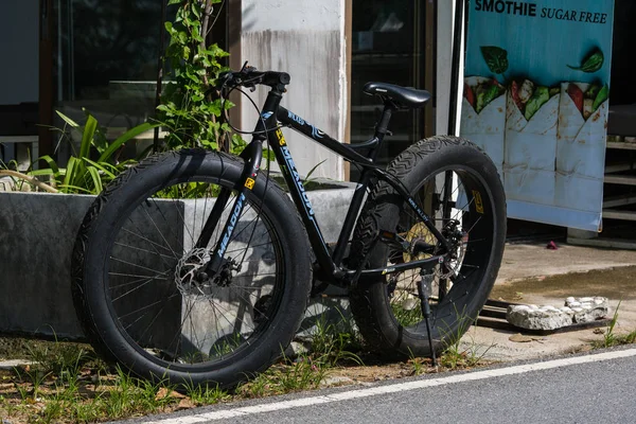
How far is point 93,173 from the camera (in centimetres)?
967

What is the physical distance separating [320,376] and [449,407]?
746 mm

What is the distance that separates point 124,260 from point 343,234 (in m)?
1.05

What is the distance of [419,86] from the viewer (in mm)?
14410

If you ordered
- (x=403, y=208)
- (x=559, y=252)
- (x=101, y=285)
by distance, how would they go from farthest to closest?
(x=559, y=252) > (x=403, y=208) > (x=101, y=285)

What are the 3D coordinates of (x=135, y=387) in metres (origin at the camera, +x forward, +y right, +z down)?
(7.95, -0.78, 0.75)

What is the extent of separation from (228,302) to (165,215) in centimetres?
58

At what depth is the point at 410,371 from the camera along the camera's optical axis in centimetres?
901

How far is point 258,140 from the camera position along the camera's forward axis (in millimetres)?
8299

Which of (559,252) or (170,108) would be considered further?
(559,252)

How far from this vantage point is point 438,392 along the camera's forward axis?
8.38m

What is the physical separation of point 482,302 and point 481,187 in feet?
2.04

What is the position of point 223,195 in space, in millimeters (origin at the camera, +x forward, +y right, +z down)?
(8163, -417, -72)

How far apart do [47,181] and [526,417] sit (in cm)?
369

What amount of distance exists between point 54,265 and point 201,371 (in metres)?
1.45

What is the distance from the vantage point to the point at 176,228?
8639 mm

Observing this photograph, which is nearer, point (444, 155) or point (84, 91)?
point (444, 155)

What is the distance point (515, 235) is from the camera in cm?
1609

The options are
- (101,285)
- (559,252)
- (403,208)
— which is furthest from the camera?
(559,252)

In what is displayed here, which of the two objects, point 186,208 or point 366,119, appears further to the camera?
point 366,119

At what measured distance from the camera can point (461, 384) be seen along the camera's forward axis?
28.3 ft

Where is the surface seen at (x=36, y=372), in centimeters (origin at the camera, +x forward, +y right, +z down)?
(865, -131, 75)

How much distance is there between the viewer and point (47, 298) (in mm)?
9263
